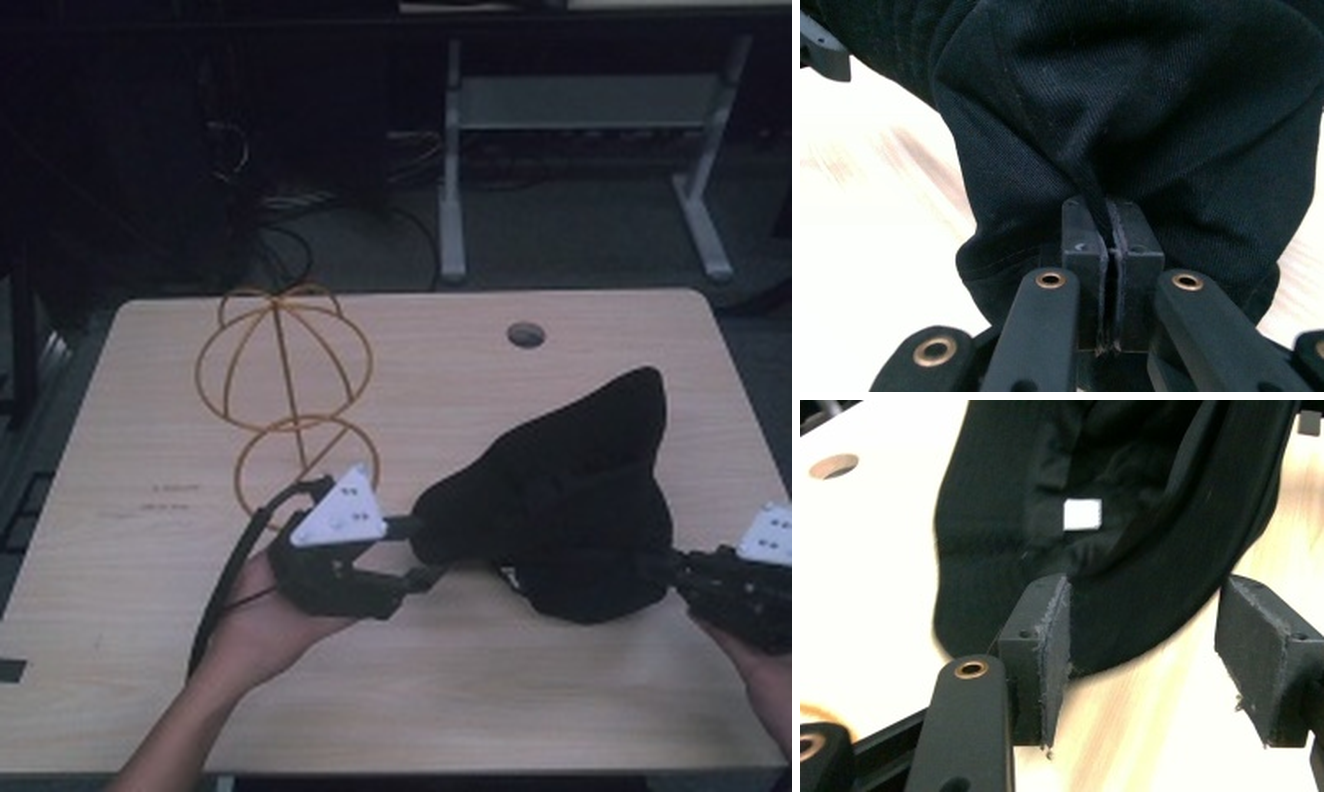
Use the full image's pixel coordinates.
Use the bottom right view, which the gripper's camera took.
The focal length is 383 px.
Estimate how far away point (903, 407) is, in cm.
45.7
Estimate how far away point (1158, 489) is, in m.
0.309
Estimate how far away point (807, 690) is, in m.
0.228
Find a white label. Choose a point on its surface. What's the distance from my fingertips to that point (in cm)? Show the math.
Where the fingertips would meet: pixel (1145, 602), depth ≈ 11.2 cm
White label: pixel (1083, 515), depth ≈ 30.2 cm
Ahead = object depth - fingertip depth = 30.2 - 11.2 = 19.0 cm
Right of the fingertips ≈ -3.1 cm
Down from the fingertips ≈ -5.7 cm
Distance = sqrt(ahead^2 + right^2 + down^2) = sqrt(19.0^2 + (-3.1)^2 + (-5.7)^2) = 20.1 cm
